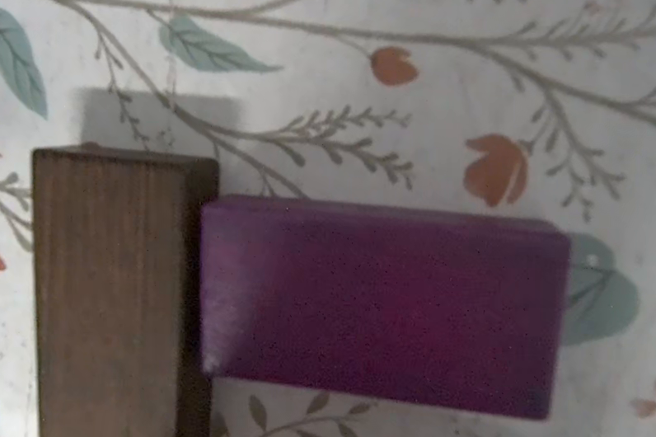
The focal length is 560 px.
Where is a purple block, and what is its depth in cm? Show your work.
Position in the image: (370, 301)
Opposite edges: (201, 282), (561, 322)
Span in pixels = √((561 - 201)² + (322 - 282)²) = 362 px
Real span ≈ 5.8 cm
Depth = focal length × real span / span in pixels = 560 × 5.8 / 362 = 9.0 cm
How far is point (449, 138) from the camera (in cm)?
9.7
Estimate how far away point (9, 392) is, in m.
0.123
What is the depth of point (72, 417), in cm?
10.4
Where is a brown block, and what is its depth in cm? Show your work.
Position in the image: (123, 387)
Opposite edges: (37, 318), (198, 324)
Span in pixels = √((198 - 37)² + (324 - 318)²) = 161 px
Real span ≈ 3.0 cm
Depth = focal length × real span / span in pixels = 560 × 3.0 / 161 = 10.4 cm
